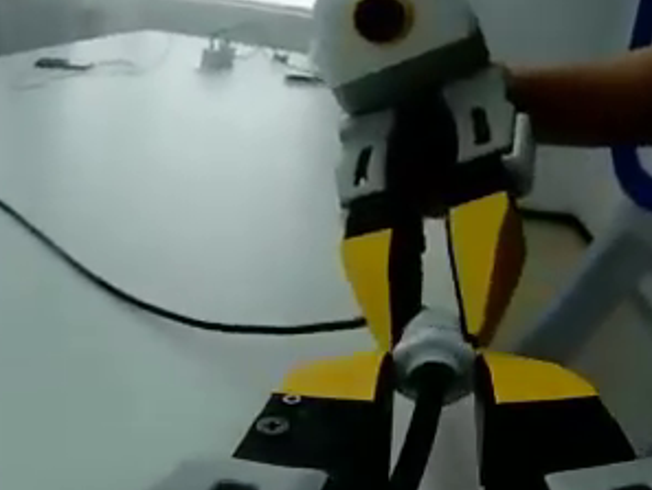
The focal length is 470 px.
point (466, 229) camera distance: 15 centimetres
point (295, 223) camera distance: 52 centimetres
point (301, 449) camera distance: 8 centimetres
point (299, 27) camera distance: 215 centimetres
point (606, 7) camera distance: 184 centimetres
